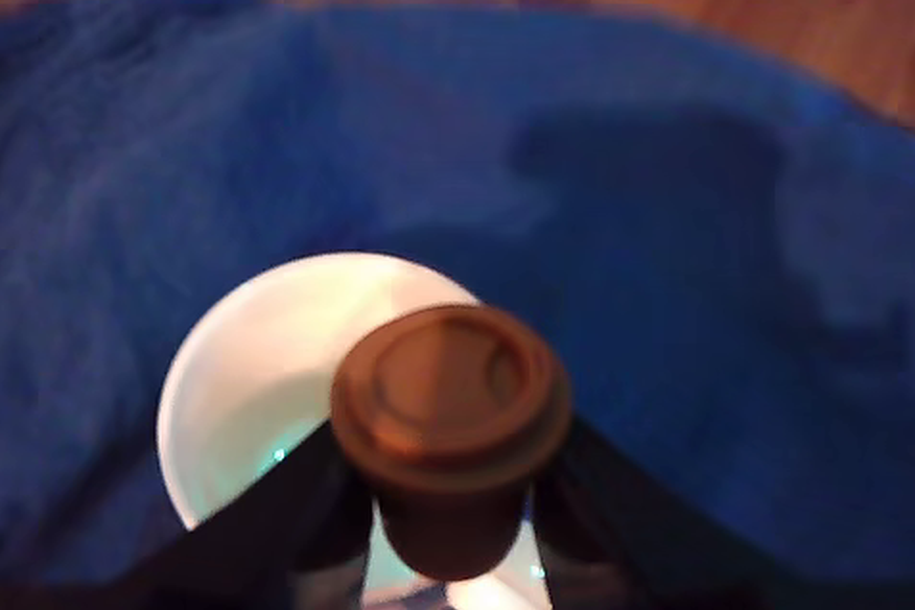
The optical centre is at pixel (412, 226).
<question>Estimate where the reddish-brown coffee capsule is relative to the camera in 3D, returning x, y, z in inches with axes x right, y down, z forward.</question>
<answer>(0.2, 0.8, 4.0)</answer>
